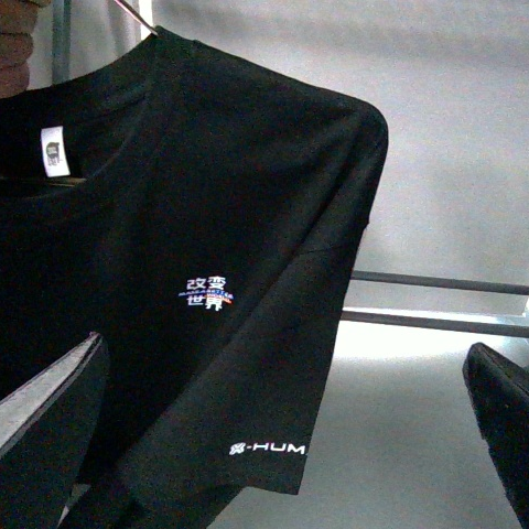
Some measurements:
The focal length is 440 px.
[request] Nearest to the fingers out of the black T-shirt seen at (165, 220) and the white neck label seen at (53, 151)?
[reply] black T-shirt
